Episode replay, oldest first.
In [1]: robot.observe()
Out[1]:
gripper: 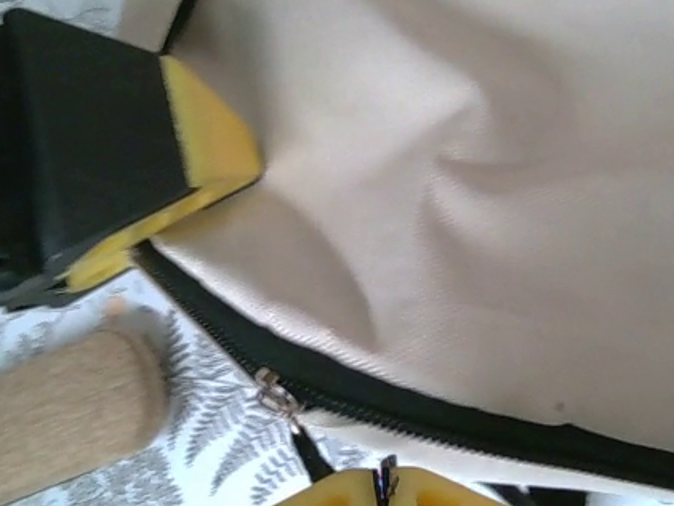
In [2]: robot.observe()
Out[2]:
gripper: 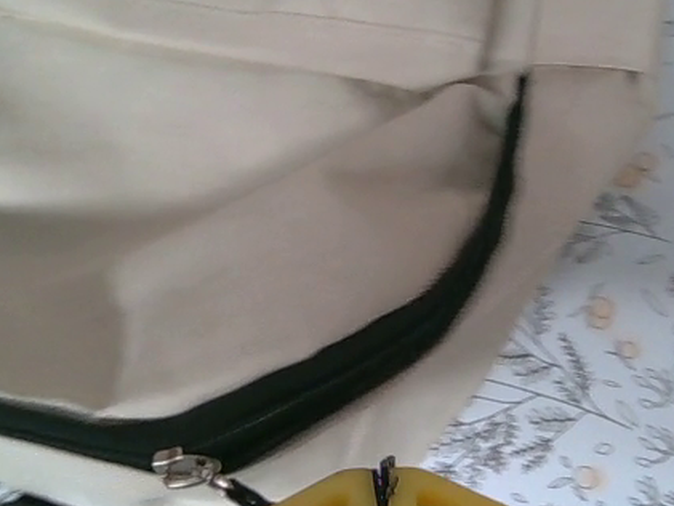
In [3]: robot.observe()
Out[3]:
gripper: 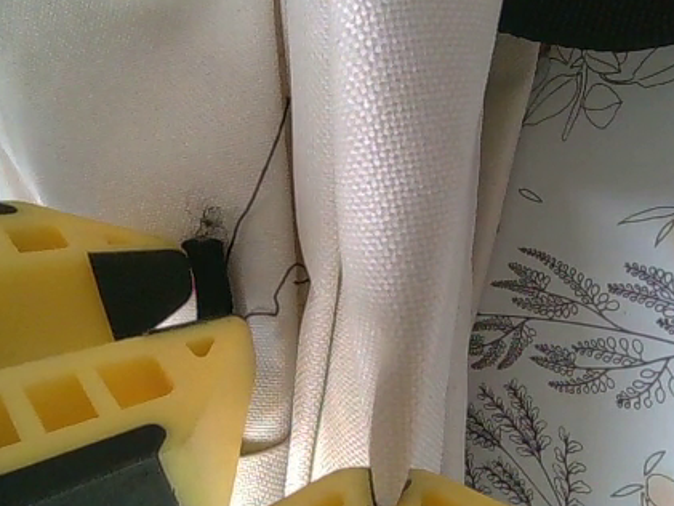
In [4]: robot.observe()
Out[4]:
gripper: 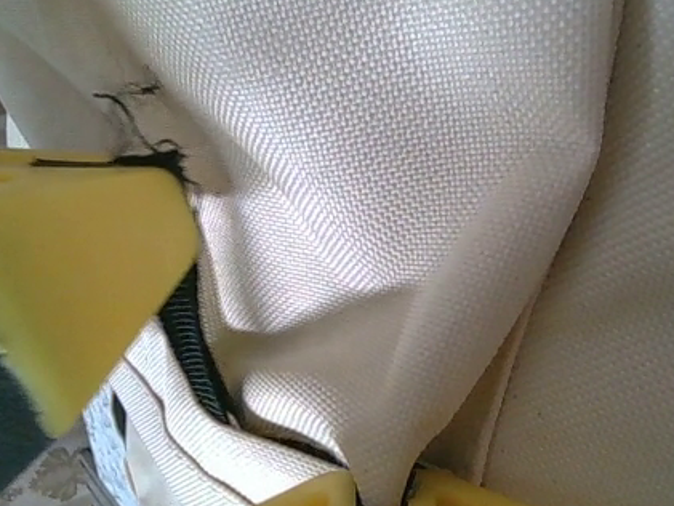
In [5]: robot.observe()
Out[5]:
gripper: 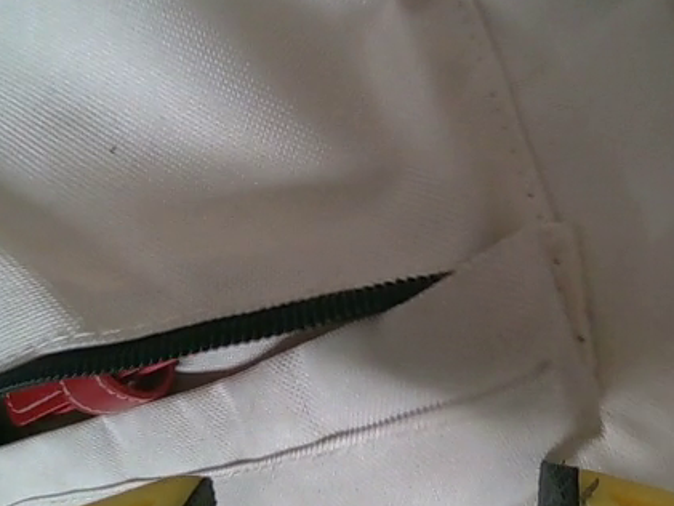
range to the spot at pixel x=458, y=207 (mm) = 111
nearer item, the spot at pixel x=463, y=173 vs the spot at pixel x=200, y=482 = spot at pixel x=200, y=482
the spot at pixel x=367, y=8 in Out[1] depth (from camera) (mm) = 230
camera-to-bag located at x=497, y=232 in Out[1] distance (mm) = 209
